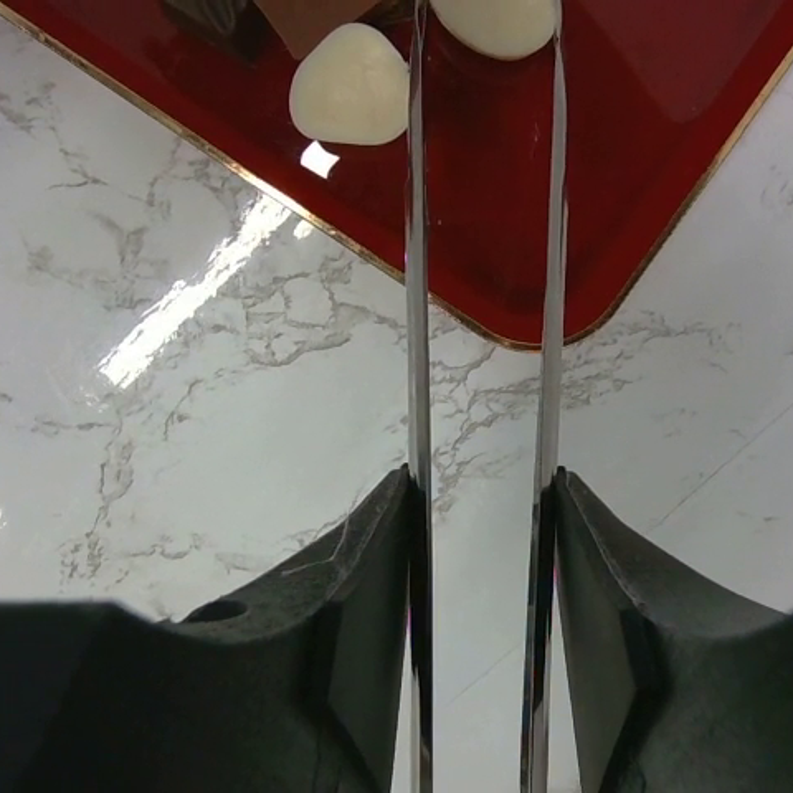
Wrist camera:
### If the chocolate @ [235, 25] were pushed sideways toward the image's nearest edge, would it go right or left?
Left.

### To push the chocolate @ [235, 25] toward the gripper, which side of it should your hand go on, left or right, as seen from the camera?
Left.

